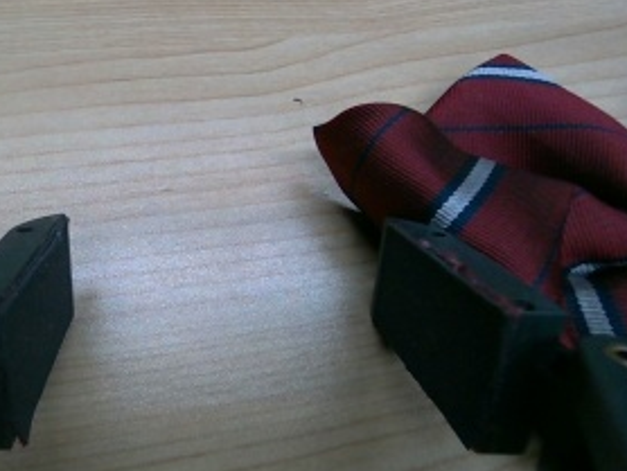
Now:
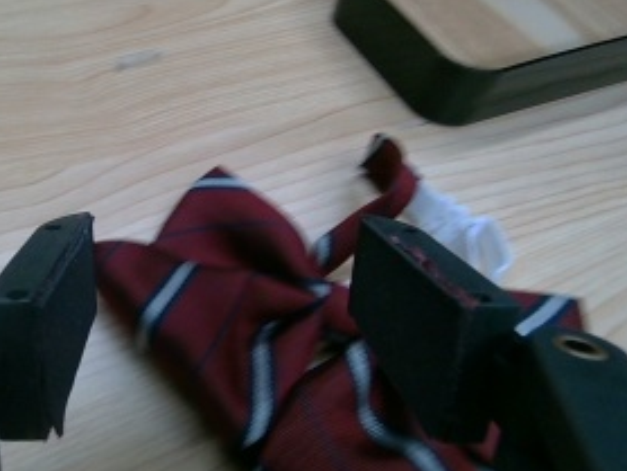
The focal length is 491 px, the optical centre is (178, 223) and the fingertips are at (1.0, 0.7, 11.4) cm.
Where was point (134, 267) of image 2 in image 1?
[421, 148]
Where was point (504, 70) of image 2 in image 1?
out of view
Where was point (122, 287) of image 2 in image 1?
[406, 172]
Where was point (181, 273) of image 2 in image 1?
[482, 169]
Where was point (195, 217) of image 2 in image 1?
[476, 112]
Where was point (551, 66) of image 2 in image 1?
out of view
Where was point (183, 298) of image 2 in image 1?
[491, 200]
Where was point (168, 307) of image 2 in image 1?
[471, 207]
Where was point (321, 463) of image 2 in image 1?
out of view
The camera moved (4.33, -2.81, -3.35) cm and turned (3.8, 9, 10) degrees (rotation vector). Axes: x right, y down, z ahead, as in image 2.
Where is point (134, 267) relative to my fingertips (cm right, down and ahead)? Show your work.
Match in image 1: (421, 148)
Lens distortion: small
Corrected for the turn = (421, 148) rotated by (-3.8, -9, -10) degrees = (317, 153)
Shift in x = 317 - 134 = 183 px
Pixels from centre = 317 - 178 = 139 px
Depth = (focal length * move right - pixels from centre * move ahead) / shift = (491 * 4.33 - 139 * (-3.35)) / 183 = (2126.03 - (-465.65)) / 183 = 2591.68 / 183 = 14.2 cm
Right of the camera = (x - centre x) * depth / focal length = (134 - 178) * 14.2 / 491 = -1.3 cm
Down from the camera = (y - centre y) * depth / focal length = (267 - 223) * 14.2 / 491 = 1.3 cm
Offset = (right, down, depth) - fingertips = (-1.3, 1.3, 14.2) - (1.0, 0.7, 11.4) = (-2.3, 0.6, 2.8) cm
Between the fingers? no
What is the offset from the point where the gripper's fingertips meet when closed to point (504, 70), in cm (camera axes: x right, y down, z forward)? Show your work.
Match in image 1: out of view, so can't triangulate
Depth ~ 18.7 cm
Right of the camera = (x - centre x) * depth / focal length = (504 - 178) * 18.7 / 491 = 12.4 cm
Down from the camera = (y - centre y) * depth / focal length = (70 - 223) * 18.7 / 491 = -5.8 cm
Offset = (right, down, depth) - fingertips = (12.4, -5.8, 18.7) - (1.0, 0.7, 11.4) = (11.4, -6.5, 7.3) cm
Between the fingers? no
